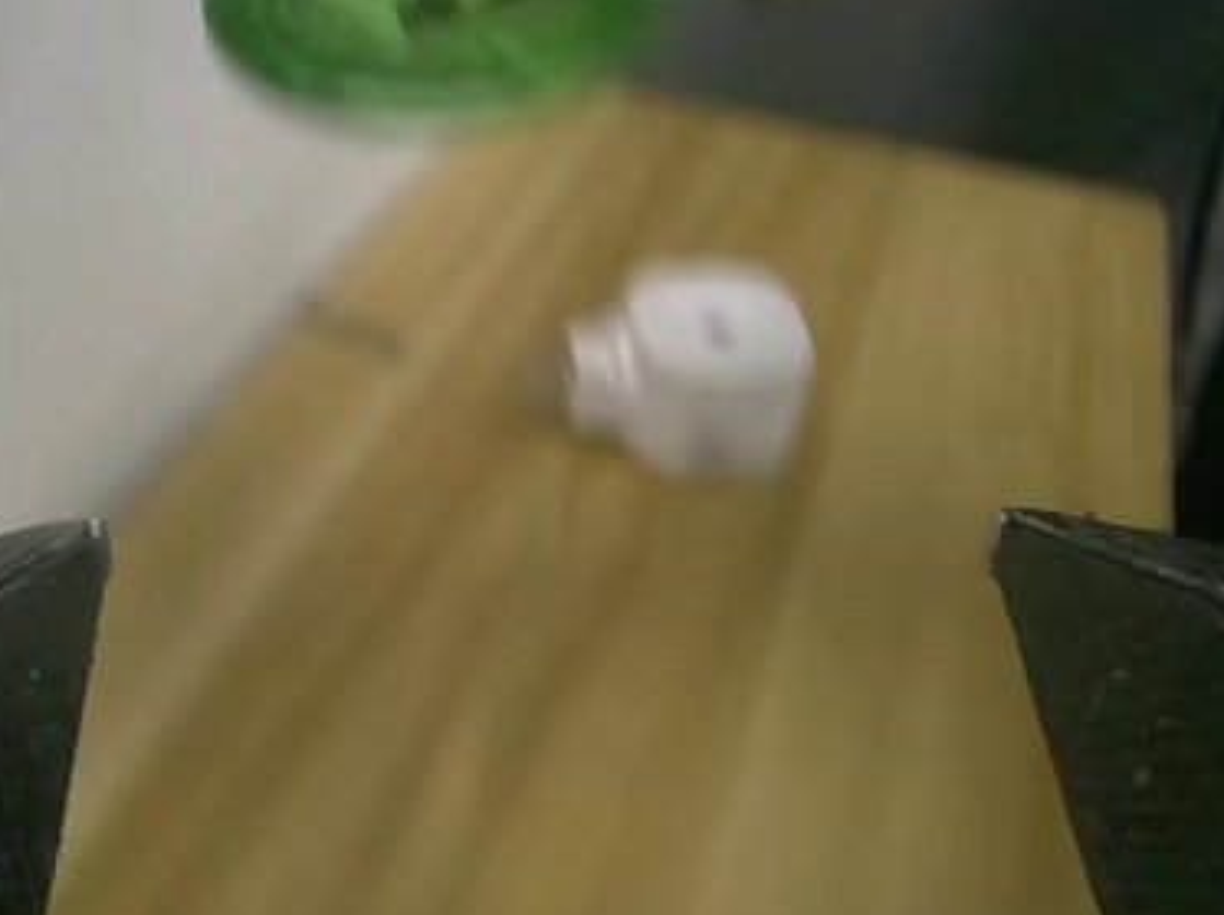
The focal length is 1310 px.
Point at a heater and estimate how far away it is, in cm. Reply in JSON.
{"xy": [697, 368], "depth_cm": 40.6}
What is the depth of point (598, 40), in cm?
16.9
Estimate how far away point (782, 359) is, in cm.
40.7
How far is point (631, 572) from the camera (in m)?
0.39
